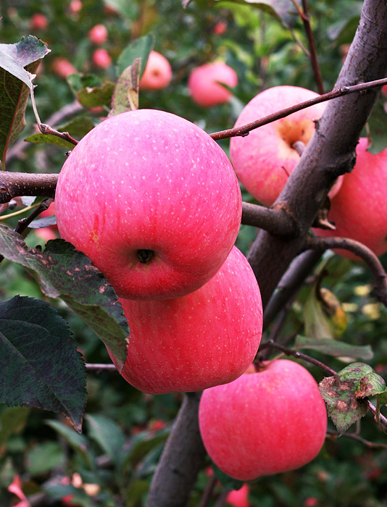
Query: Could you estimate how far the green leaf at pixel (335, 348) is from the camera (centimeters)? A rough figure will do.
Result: 58
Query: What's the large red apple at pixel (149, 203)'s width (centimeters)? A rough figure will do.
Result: 9
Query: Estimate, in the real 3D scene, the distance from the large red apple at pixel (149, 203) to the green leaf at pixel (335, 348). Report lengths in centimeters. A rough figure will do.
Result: 28
